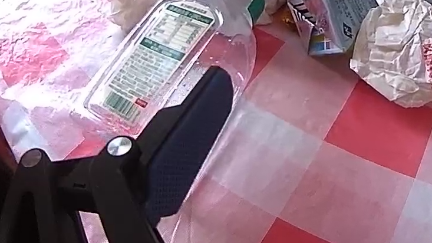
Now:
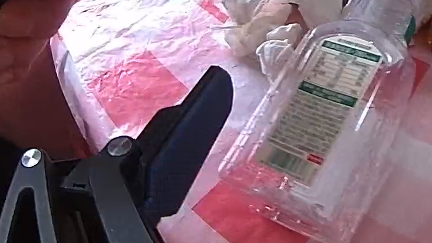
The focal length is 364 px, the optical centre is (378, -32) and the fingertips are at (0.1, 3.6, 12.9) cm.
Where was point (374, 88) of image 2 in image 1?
[202, 46]
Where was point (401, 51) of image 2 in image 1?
[247, 23]
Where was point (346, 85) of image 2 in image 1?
[179, 42]
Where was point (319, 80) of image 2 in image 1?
[157, 37]
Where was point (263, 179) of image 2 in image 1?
[100, 117]
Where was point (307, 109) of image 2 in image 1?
[143, 61]
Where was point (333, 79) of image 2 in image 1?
[169, 37]
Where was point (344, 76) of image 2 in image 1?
[178, 35]
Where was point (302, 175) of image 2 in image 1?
[128, 116]
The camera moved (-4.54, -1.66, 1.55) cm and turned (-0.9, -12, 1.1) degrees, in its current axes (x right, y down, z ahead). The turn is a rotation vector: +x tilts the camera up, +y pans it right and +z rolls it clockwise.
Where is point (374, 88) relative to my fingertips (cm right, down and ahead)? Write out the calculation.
Same point in image 1: (202, 46)
Lens distortion: too large to triangulate
Depth by eye ≈ 14.9 cm
Right of the camera ≈ -0.1 cm
Down from the camera ≈ 5.1 cm
From the fingertips = (right, down, depth) − fingertips = (-0.1, 5.1, 14.9) − (0.1, 3.6, 12.9) = (-0.2, 1.5, 2.0) cm
Between the fingers? no
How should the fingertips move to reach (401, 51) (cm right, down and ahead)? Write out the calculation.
Same point in image 1: (247, 23)
Lens distortion: too large to triangulate
Depth by eye ≈ 17.7 cm
Right of the camera = (x − centre x) × depth ÷ focal length = (401 − 378) × 17.7 ÷ 364 = 1.1 cm
Down from the camera = (y − centre y) × depth ÷ focal length = (51 − (-32)) × 17.7 ÷ 364 = 4.0 cm
From the fingertips = (right, down, depth) − fingertips = (1.1, 4.0, 17.7) − (0.1, 3.6, 12.9) = (1.0, 0.4, 4.8) cm
Between the fingers? no
